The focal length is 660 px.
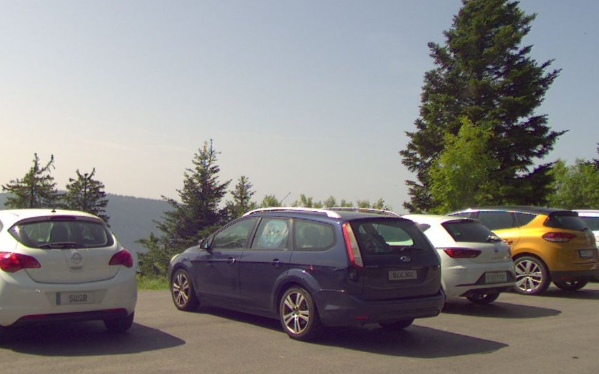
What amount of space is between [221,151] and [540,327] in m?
21.8

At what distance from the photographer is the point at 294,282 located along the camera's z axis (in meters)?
8.07

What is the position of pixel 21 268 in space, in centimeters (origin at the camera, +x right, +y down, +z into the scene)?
(-292, 83, 653)

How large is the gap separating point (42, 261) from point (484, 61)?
2326 centimetres

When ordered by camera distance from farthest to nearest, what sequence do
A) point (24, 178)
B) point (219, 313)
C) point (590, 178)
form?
point (24, 178) > point (590, 178) > point (219, 313)

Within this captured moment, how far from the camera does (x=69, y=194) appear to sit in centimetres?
7348

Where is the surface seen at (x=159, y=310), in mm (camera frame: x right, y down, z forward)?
(-2082, 1771, 9555)

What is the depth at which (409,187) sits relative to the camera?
27.5 meters

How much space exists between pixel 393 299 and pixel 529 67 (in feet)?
69.8

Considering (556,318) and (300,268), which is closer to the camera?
(300,268)

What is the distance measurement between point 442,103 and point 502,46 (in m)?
2.96

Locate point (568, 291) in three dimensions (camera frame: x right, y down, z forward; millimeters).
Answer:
(4828, 1872, 13254)

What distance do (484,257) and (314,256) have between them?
3.71 metres

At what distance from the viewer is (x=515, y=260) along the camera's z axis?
35.9 feet

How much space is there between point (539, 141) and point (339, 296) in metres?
21.6

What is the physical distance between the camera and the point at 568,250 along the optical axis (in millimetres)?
12892

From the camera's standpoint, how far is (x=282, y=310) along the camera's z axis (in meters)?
8.03

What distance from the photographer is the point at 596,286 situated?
1439 centimetres

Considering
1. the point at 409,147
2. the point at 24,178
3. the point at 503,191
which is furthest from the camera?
the point at 24,178

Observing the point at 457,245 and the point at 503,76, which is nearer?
the point at 457,245

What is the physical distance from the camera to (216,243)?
9296mm

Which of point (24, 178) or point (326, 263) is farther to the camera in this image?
point (24, 178)

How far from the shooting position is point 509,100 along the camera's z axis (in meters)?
26.1
